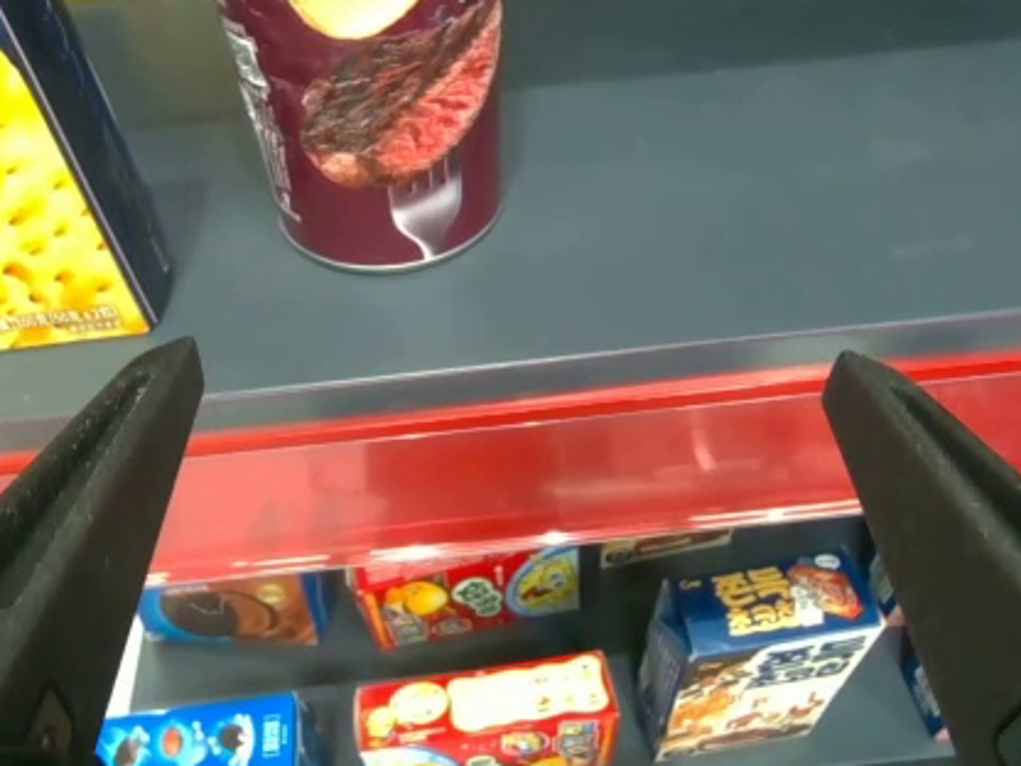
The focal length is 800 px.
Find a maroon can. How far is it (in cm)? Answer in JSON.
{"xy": [364, 42], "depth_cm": 17.0}
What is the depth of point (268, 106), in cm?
18.8
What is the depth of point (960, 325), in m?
0.20
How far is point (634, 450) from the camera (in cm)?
19.1
